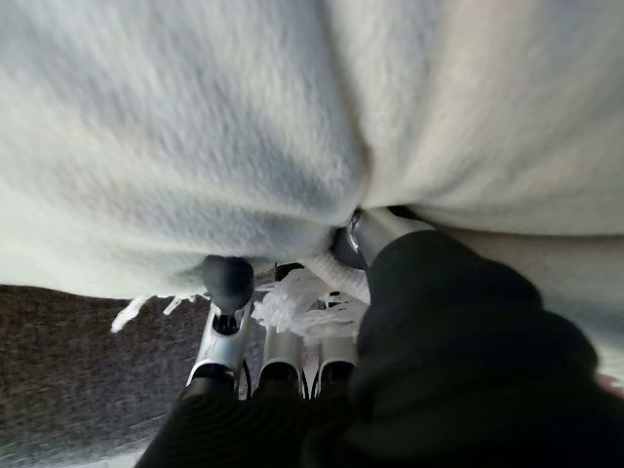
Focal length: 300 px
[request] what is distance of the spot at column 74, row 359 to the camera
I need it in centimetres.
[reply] 31.0 cm.
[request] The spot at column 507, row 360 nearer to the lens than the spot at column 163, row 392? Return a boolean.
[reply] true
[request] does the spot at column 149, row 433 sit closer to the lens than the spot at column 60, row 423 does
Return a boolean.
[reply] false
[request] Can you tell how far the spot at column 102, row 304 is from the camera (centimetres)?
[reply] About 34.2 cm.
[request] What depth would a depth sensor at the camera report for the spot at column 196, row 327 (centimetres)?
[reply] 40.0 cm, roughly.
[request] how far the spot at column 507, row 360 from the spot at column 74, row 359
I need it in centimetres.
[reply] I get 39.2 cm.
